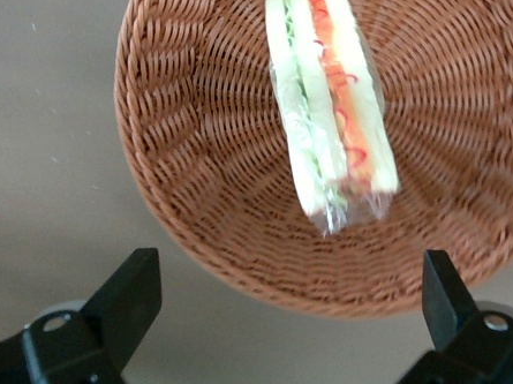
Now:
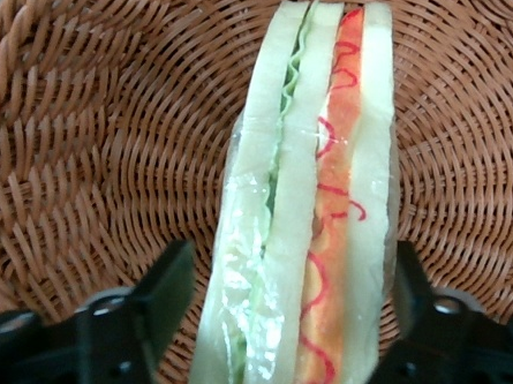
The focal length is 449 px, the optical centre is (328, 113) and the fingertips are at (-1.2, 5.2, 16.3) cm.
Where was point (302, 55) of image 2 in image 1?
[291, 13]
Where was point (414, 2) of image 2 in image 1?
out of view
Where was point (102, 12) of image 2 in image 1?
[168, 42]
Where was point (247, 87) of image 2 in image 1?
[268, 48]
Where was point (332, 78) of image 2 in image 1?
[313, 17]
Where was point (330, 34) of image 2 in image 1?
out of view
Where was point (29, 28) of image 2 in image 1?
[136, 66]
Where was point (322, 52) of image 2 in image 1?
[302, 5]
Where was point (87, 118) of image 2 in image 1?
[184, 113]
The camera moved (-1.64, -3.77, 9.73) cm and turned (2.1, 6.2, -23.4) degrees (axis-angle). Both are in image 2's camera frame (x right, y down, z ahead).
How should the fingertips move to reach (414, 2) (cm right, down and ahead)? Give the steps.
In image 1: out of view, so can't triangulate
Depth ~ 20.0 cm
Right of the camera = (x - centre x) * depth / focal length = (414 - 328) * 20.0 / 449 = 3.8 cm
Down from the camera = (y - centre y) * depth / focal length = (2 - 113) * 20.0 / 449 = -4.9 cm
Offset = (right, down, depth) - fingertips = (3.8, -4.9, 20.0) - (-1.2, 5.2, 16.3) = (5.0, -10.1, 3.7) cm
Between the fingers? no
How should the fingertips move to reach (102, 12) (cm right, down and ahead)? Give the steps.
In image 1: (168, 42)
Lens distortion: small
With the camera's turn undone = (168, 42) rotated by (-2.1, -6.2, 23.4) degrees = (154, -14)
Shift in x = 154 - 102 = 52 px
Pixels from centre = 154 - 328 = -174 px
Depth = (focal length * move right - pixels from centre * move ahead) / shift = (449 * (-1.64) - (-174) * 9.73) / 52 = (-736.36 - (-1693.02)) / 52 = 956.66 / 52 = 18.4 cm
Right of the camera = (x - centre x) * depth / focal length = (102 - 328) * 18.4 / 449 = -9.3 cm
Down from the camera = (y - centre y) * depth / focal length = (12 - 113) * 18.4 / 449 = -4.1 cm
Offset = (right, down, depth) - fingertips = (-9.3, -4.1, 18.4) - (-1.2, 5.2, 16.3) = (-8.1, -9.3, 2.1) cm
Between the fingers? no
